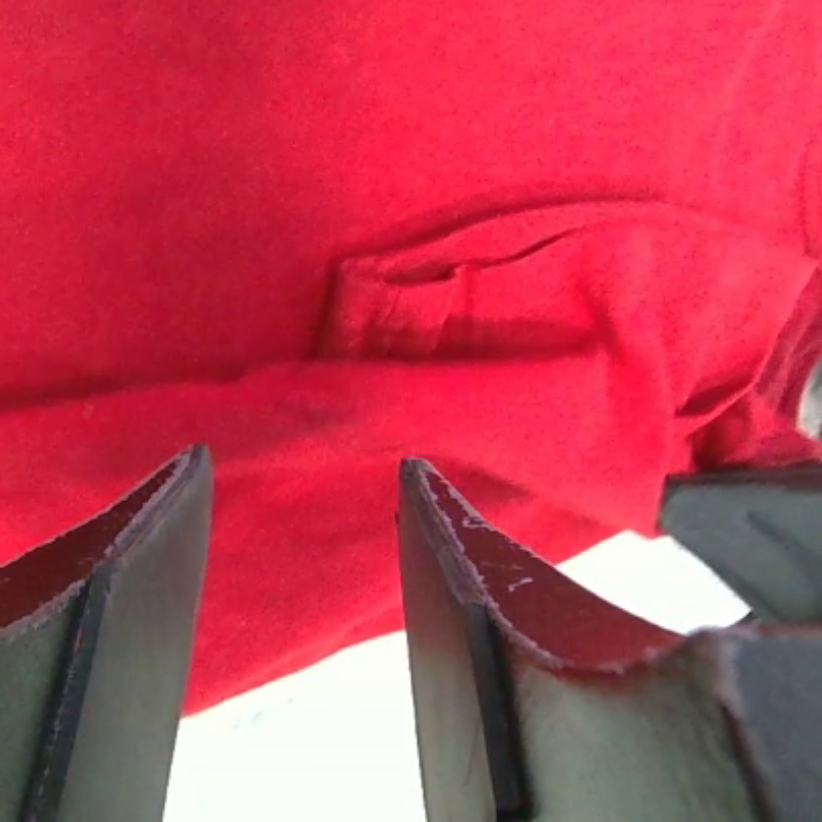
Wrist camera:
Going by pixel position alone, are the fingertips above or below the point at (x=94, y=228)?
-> below
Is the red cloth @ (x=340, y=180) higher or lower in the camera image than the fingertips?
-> higher
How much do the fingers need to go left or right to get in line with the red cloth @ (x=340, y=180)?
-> right: 6 mm
